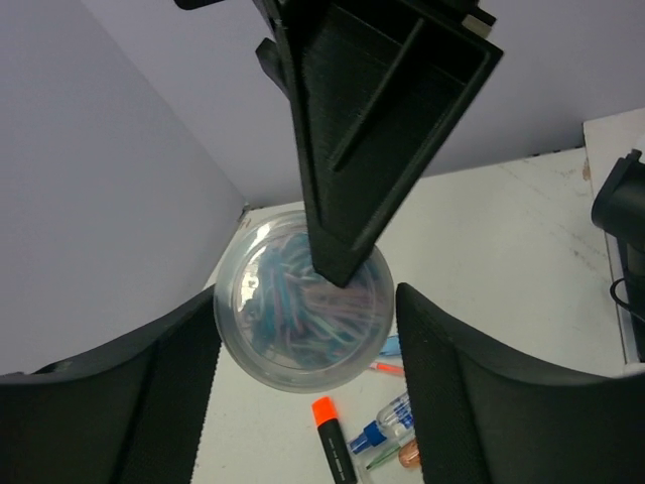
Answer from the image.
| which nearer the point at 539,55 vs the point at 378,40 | The point at 378,40. |
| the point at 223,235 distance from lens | 36.8 in. |
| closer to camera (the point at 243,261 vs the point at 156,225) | The point at 243,261. |
